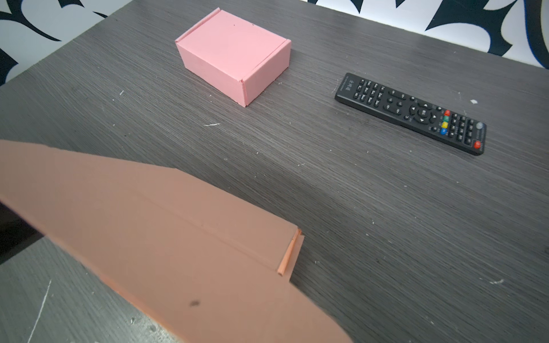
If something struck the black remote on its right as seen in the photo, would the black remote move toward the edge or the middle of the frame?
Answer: The middle
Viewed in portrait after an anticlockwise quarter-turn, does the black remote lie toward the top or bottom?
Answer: Top
